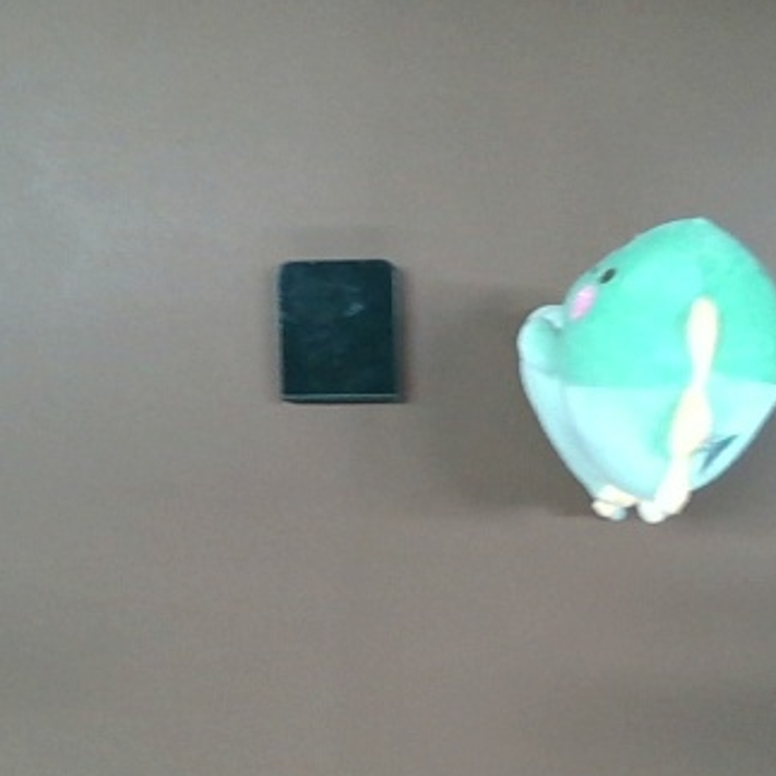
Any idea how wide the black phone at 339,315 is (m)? 0.07 m
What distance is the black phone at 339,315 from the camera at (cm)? 57 cm
